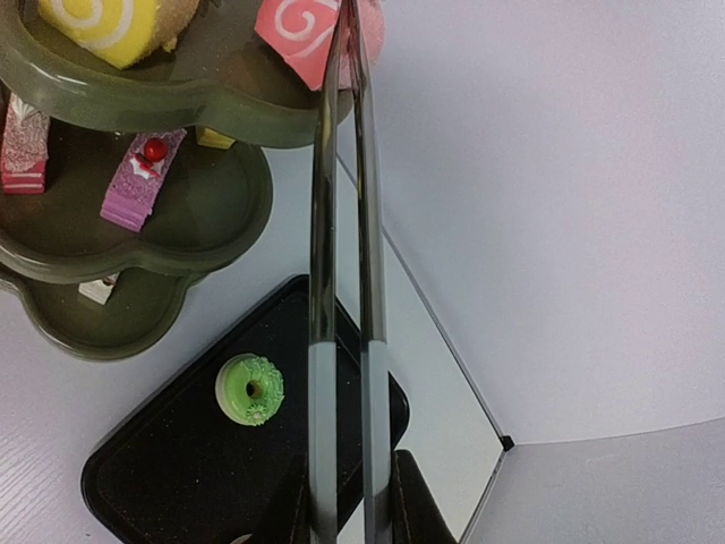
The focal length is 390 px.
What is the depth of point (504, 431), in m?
0.687
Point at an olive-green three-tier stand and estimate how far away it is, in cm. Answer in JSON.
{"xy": [224, 84], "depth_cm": 13.0}
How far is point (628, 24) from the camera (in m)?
0.293
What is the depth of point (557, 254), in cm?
47.9
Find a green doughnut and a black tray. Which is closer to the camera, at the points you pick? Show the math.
Green doughnut: pixel (250, 385), depth ≈ 36.8 cm
Black tray: pixel (185, 475), depth ≈ 30.3 cm
Depths: 30.3 < 36.8
Closer to the camera: black tray
